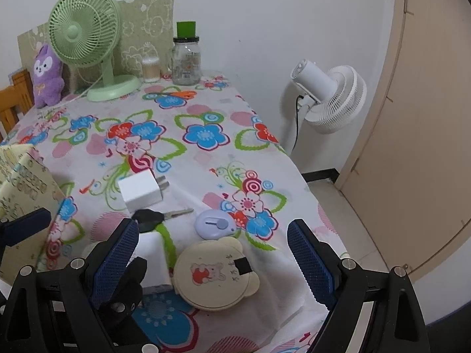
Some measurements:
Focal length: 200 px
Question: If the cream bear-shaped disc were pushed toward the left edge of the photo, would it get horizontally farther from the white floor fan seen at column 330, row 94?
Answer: yes

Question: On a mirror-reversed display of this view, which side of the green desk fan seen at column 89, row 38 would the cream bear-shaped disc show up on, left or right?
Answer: left

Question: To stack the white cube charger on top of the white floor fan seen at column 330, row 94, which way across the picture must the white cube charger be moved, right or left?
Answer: right

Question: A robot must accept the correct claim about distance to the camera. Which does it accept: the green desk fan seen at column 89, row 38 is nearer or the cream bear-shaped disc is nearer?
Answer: the cream bear-shaped disc is nearer

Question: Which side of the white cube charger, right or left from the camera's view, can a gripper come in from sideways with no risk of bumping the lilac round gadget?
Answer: left

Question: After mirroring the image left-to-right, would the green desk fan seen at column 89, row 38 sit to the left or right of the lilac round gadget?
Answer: right

